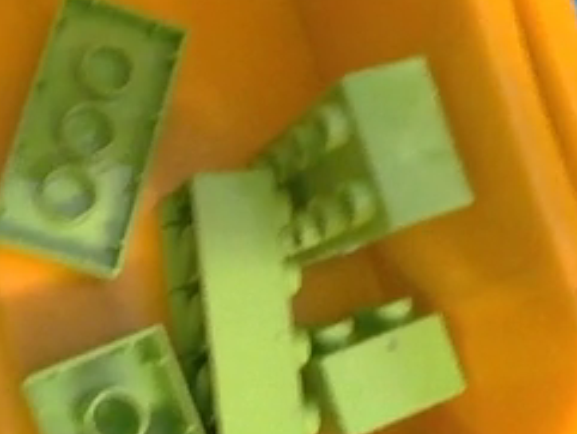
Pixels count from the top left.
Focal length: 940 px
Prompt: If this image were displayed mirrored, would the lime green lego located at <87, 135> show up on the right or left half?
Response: right

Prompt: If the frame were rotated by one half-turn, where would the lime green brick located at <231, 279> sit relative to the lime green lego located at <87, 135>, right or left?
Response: left

